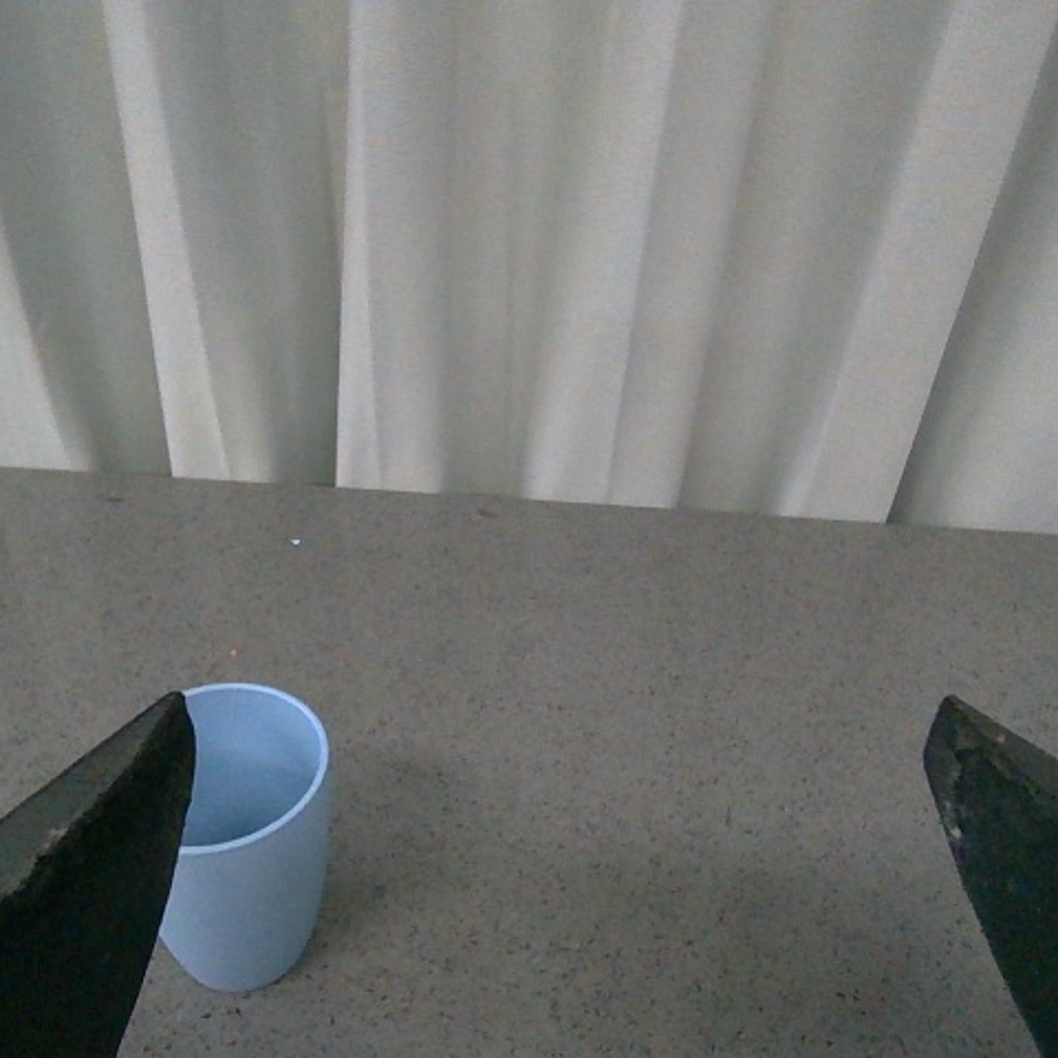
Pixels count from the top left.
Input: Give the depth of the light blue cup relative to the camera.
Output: 30.4cm
